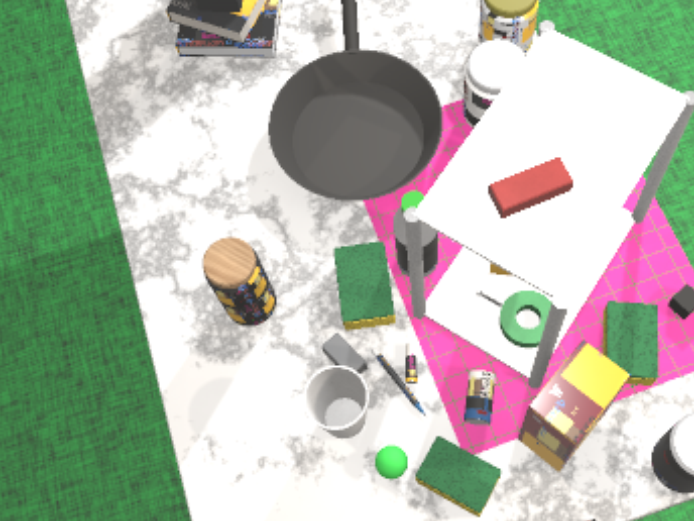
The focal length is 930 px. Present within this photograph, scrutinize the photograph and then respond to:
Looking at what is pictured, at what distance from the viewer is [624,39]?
2.105 m

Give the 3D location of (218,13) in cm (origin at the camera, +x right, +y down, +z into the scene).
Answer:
(-18.4, -35.7, 136.3)

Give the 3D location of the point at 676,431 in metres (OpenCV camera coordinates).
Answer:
(0.364, 0.188, 1.006)

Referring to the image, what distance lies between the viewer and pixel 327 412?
1.162m

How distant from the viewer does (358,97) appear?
4.394ft

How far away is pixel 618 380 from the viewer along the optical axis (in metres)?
0.980

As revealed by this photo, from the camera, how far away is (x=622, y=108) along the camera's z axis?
0.966 metres

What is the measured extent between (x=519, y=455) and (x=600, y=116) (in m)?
0.423

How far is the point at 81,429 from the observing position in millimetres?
1868

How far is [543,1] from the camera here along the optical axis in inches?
85.32

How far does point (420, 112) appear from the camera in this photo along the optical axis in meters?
1.314

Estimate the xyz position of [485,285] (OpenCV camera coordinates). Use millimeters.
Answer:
(181, 33, 1206)

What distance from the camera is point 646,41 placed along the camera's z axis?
2097 millimetres
